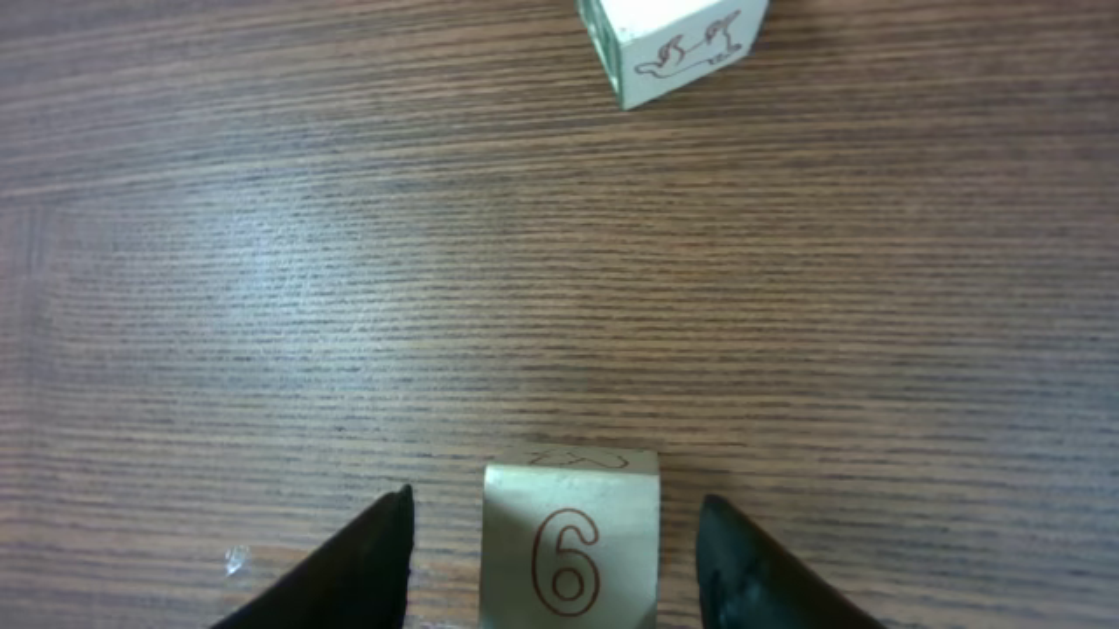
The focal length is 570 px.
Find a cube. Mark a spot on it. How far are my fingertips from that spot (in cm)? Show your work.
Where the fingertips would meet: at (553, 520), depth ≈ 9.5 cm
Cube: at (572, 497), depth ≈ 9.1 cm
Forward = object depth - fingertip depth = 9.1 - 9.5 = -0.4 cm
Right of the fingertips ≈ 0.3 cm
Down from the fingertips ≈ -0.5 cm
Distance = √(forward² + right² + down²) = √((-0.4)² + 0.3² + (-0.5)²) = 0.7 cm
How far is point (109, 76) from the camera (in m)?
0.156
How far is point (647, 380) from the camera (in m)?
0.125
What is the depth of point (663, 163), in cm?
12.9
